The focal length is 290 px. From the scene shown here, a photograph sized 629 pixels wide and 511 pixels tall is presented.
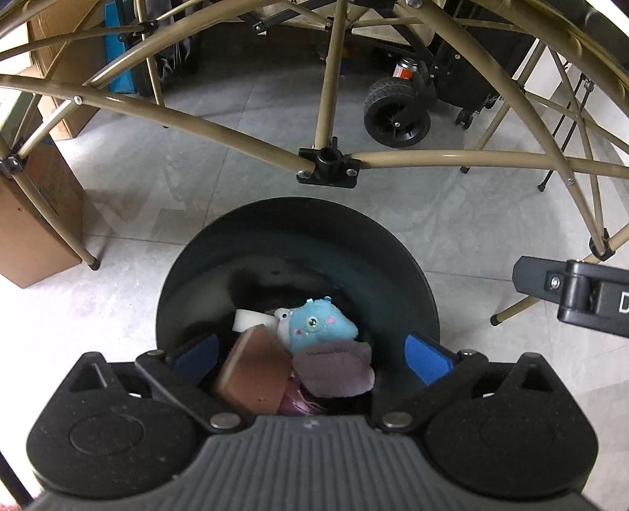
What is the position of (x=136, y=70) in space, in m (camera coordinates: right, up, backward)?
(-0.536, 0.582, -0.628)

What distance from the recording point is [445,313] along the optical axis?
0.526 metres

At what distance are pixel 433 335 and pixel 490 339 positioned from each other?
412mm

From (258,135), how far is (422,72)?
44.0 cm

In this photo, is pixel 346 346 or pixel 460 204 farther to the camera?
pixel 460 204

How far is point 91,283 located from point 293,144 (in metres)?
0.554

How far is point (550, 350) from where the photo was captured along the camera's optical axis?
512 millimetres

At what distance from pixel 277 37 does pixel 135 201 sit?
0.899 m

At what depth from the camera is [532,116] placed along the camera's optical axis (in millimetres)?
136

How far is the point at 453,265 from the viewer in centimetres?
57.6

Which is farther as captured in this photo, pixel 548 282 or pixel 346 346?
pixel 346 346

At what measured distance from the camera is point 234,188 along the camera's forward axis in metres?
0.593

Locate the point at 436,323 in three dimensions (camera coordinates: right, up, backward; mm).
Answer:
(98, -48, -215)

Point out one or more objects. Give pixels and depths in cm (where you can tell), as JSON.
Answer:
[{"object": "cardboard box", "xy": [32, 236]}, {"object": "brown block", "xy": [252, 374], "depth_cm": 29.3}, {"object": "black round bin", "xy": [299, 236], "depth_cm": 29.7}, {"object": "fluffy lilac cloth", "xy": [334, 374], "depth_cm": 31.3}, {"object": "blue plush toy", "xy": [317, 328], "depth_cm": 37.6}, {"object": "black wheeled cart", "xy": [395, 114], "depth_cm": 63.4}]

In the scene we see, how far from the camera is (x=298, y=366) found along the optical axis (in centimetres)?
33.5

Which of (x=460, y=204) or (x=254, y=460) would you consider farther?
(x=460, y=204)

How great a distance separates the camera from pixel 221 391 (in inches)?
9.98

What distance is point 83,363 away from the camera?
0.071 metres
